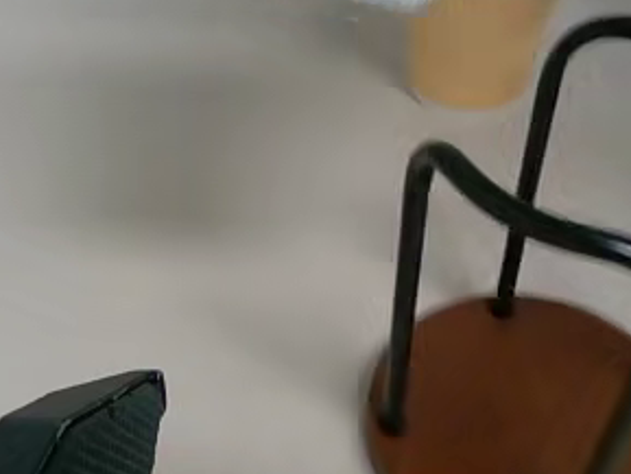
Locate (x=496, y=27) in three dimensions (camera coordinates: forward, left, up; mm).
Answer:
(349, -72, 83)

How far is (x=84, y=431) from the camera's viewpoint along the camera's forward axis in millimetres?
79

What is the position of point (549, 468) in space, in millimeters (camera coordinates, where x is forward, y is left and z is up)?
(250, -70, -69)

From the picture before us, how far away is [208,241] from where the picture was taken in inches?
12.93

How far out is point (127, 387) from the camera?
0.094 m

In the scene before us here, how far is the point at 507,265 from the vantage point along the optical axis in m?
0.287

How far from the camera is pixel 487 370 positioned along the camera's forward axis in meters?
0.276

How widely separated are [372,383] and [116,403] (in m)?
0.193

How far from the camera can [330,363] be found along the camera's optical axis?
0.287 metres

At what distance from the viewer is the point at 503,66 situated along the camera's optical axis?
1.211 feet

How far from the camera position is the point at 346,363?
11.32 inches

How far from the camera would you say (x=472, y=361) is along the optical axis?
0.279m

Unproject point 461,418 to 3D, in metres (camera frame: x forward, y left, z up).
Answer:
(0.263, -0.046, -0.057)

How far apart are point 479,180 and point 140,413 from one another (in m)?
0.099
